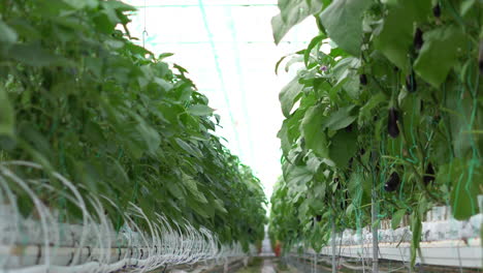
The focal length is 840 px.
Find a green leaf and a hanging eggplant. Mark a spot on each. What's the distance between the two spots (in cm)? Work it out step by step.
Green leaf: pixel (396, 35), depth ~ 345.3 cm
Hanging eggplant: pixel (393, 123), depth ~ 376.4 cm
Difference in the image plane ~ 35.8 cm
Depth difference = 376.4 - 345.3 = 31.1 cm
Total distance = sqrt(difference in the image plane**2 + depth difference**2) = sqrt(35.8**2 + 31.1**2) = 47.4 cm
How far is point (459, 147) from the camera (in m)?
3.48
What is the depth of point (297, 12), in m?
3.88
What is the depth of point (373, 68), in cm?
393.5
